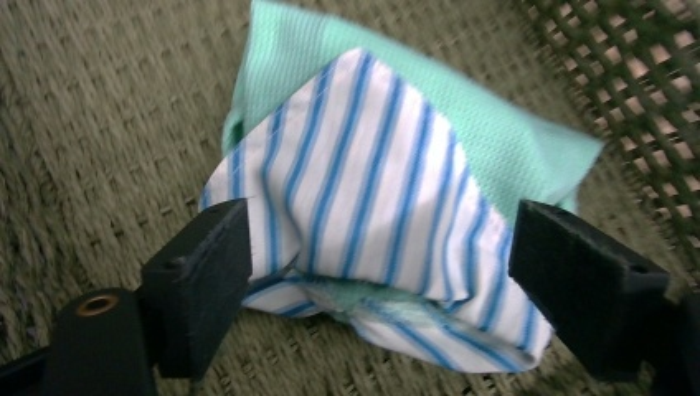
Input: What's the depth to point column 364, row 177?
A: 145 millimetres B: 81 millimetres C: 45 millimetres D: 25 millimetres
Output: A
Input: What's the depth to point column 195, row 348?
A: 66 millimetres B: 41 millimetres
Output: A
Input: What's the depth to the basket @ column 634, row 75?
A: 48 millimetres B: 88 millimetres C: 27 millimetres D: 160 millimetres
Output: D
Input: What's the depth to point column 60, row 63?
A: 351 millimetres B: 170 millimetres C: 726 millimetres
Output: B
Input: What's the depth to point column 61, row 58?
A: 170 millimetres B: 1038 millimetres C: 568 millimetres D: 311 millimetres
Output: A
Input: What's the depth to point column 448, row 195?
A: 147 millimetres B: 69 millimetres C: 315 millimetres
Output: A
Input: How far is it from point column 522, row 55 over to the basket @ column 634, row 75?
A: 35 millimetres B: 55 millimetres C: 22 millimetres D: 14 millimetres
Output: B
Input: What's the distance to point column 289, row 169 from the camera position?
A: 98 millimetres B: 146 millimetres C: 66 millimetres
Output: B
